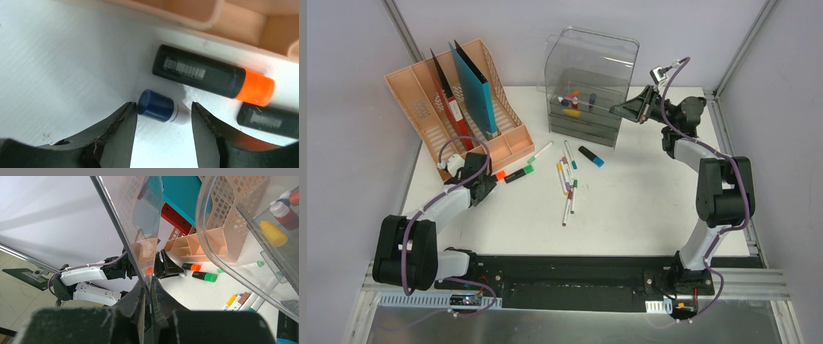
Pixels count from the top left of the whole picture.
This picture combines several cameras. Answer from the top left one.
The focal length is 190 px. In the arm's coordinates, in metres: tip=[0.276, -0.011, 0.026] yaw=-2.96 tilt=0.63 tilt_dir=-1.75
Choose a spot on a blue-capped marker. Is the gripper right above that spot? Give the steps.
Blue-capped marker: at (156, 106)
Spot straight below the gripper: (163, 106)
Gap right in the image ≈ -0.008 m
Gap up in the image ≈ 0.005 m
Image right, in the arm's axes = (cos(yaw), sin(yaw)) = (cos(-2.96), sin(-2.96)) = (-0.984, -0.181)
Image up, in the arm's axes = (-sin(yaw), cos(yaw)) = (0.181, -0.984)
Move = gap right × image right + gap up × image up = -0.008 × (-0.984, -0.181) + 0.005 × (0.181, -0.984) = (0.009, -0.003) m
Target = tip + move = (0.276, -0.011) + (0.009, -0.003) = (0.285, -0.014) m
Distance to move = √(0.009² + (-0.003)²) = 0.009 m
Lined up (within 0.02 m)? 0.009 < 0.02, so yes
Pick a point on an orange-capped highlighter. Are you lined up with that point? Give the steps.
Orange-capped highlighter: at (205, 75)
Spot straight below the gripper: (163, 106)
Gap right in the image ≈ 0.032 m
Gap up in the image ≈ 0.024 m
Image right, in the arm's axes = (cos(yaw), sin(yaw)) = (cos(-2.96), sin(-2.96)) = (-0.984, -0.181)
Image up, in the arm's axes = (-sin(yaw), cos(yaw)) = (0.181, -0.984)
Move = gap right × image right + gap up × image up = 0.032 × (-0.984, -0.181) + 0.024 × (0.181, -0.984) = (-0.027, -0.029) m
Target = tip + move = (0.276, -0.011) + (-0.027, -0.029) = (0.249, -0.040) m
Distance to move = √((-0.027)² + (-0.029)²) = 0.040 m
Lined up (within 0.02 m)? 0.040 ≥ 0.02, so no
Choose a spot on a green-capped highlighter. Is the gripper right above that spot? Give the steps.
Green-capped highlighter: at (283, 122)
Spot straight below the gripper: (163, 106)
Gap right in the image ≈ 0.112 m
Gap up in the image ≈ -0.025 m
Image right, in the arm's axes = (cos(yaw), sin(yaw)) = (cos(-2.96), sin(-2.96)) = (-0.984, -0.181)
Image up, in the arm's axes = (-sin(yaw), cos(yaw)) = (0.181, -0.984)
Move = gap right × image right + gap up × image up = 0.112 × (-0.984, -0.181) + (-0.025) × (0.181, -0.984) = (-0.115, 0.004) m
Target = tip + move = (0.276, -0.011) + (-0.115, 0.004) = (0.161, -0.007) m
Distance to move = √((-0.115)² + 0.004²) = 0.115 m
Lined up (within 0.02 m)? 0.115 ≥ 0.02, so no
